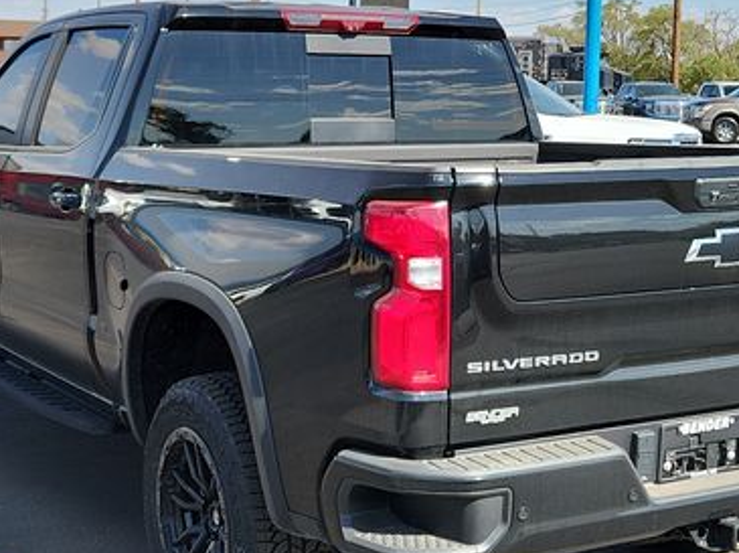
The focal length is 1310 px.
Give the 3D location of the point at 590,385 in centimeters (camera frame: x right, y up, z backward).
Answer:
(56, -28, -331)

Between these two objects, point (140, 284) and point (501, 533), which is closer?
point (501, 533)

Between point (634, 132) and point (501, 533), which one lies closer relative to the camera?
point (501, 533)

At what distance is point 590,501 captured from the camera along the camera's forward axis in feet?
10.6

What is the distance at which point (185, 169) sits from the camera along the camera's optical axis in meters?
4.04

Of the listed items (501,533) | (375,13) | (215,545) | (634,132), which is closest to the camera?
(501,533)

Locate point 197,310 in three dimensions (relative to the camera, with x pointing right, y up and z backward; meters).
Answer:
(-0.54, -0.11, -4.14)

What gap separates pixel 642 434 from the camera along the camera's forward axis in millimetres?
3395

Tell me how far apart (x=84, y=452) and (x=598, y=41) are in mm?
16373

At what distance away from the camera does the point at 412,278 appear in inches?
121

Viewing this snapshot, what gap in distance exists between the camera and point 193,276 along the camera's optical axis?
12.7 ft

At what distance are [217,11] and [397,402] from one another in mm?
2137

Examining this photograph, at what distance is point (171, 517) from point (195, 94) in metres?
1.52

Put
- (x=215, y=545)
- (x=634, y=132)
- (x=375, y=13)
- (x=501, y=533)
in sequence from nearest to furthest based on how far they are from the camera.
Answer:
1. (x=501, y=533)
2. (x=215, y=545)
3. (x=375, y=13)
4. (x=634, y=132)

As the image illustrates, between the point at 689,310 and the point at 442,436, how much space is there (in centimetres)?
80

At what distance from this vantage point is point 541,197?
3.18 metres

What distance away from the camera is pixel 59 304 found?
4969mm

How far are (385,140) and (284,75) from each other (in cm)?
47

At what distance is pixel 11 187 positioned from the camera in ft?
17.6

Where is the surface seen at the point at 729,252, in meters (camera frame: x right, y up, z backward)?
(0.97, 0.07, -3.49)

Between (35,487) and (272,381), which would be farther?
(35,487)

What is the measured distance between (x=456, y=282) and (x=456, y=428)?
353 millimetres

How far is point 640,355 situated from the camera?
3.40 m
